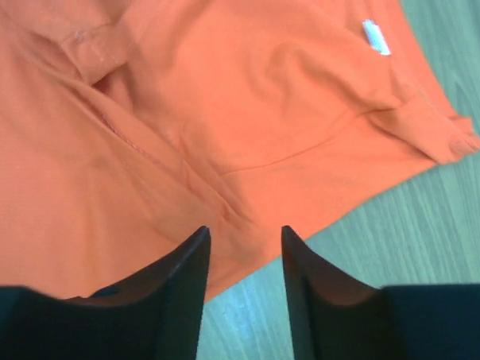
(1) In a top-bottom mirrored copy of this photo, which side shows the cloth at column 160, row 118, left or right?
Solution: left
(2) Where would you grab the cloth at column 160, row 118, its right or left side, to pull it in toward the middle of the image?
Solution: right
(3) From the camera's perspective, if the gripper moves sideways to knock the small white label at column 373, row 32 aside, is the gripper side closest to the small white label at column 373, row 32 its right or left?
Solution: right
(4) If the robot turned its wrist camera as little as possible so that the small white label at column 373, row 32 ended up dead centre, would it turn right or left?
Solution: right
